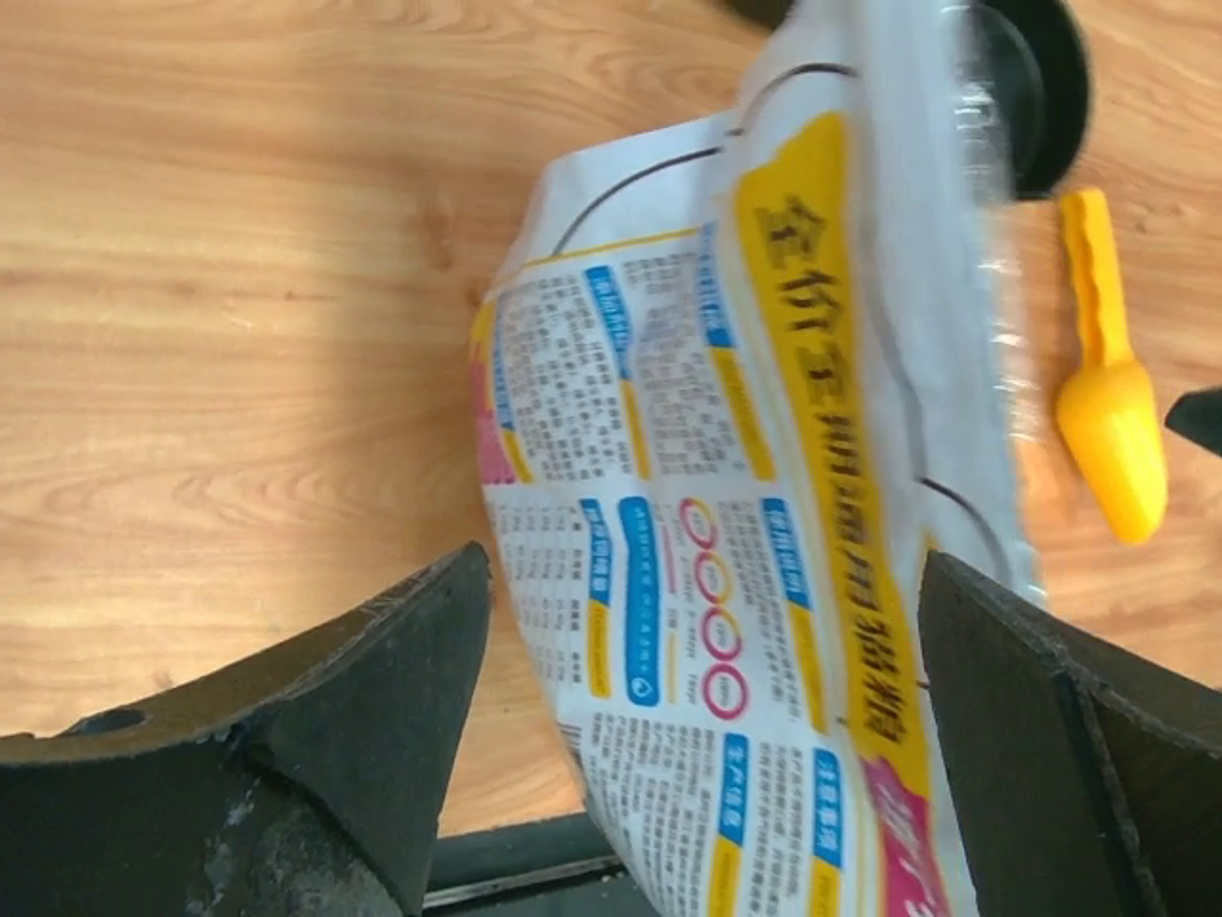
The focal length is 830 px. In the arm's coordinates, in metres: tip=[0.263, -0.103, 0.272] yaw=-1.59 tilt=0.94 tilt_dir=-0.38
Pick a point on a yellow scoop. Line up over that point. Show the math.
Yellow scoop: pixel (1108, 421)
Going straight down, the gripper lands at: (485, 490)
Offset right in the picture ≈ 0.387 m
Offset up in the picture ≈ 0.035 m
Picture right, in the arm's axes = (cos(yaw), sin(yaw)) = (cos(-1.59), sin(-1.59)) = (-0.019, -1.000)
Picture up, in the arm's axes = (-sin(yaw), cos(yaw)) = (1.000, -0.019)
Move = offset right × picture right + offset up × picture up = 0.387 × (-0.019, -1.000) + 0.035 × (1.000, -0.019) = (0.028, -0.388) m
Goal = tip + move = (0.263, -0.103) + (0.028, -0.388) = (0.291, -0.491) m
Distance to move = √(0.028² + (-0.388)²) = 0.389 m
Lined up to begin with (within 0.02 m)? 0.389 ≥ 0.02, so no
